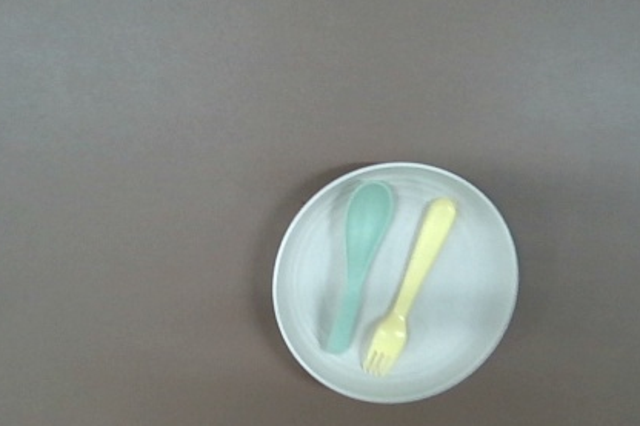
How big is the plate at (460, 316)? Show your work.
Actual span ≈ 19.9 cm
Edge pixels: (274, 282), (517, 282)
Span in pixels = 517 - 274 = 243 px
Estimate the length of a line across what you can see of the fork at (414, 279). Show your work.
Actual span ≈ 16.0 cm
Edge pixels: (375, 374), (449, 198)
Span in pixels = √((449 - 375)² + (374 - 198)²) = 191 px
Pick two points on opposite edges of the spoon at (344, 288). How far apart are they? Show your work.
Actual span ≈ 14.6 cm
Edge pixels: (325, 349), (379, 182)
Span in pixels = √((379 - 325)² + (349 - 182)²) = 176 px
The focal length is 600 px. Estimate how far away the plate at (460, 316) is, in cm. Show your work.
Depth = focal length · actual span / span in pixels = 600 · 19.9 / 243 = 49.1 cm
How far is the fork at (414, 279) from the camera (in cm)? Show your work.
Depth = focal length · actual span / span in pixels = 600 · 16.0 / 191 = 50.3 cm
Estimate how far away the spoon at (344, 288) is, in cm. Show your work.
Depth = focal length · actual span / span in pixels = 600 · 14.6 / 176 = 49.8 cm
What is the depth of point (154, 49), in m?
0.427
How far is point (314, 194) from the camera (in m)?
0.474
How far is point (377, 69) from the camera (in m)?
0.454
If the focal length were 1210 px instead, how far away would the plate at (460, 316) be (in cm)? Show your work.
Depth = focal length · actual span / span in pixels = 1210 · 19.9 / 243 = 99.1 cm
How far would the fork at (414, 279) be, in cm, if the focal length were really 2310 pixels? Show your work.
Depth = focal length · actual span / span in pixels = 2310 · 16.0 / 191 = 193.5 cm
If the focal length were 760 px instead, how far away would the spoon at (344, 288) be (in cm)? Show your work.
Depth = focal length · actual span / span in pixels = 760 · 14.6 / 176 = 63.0 cm
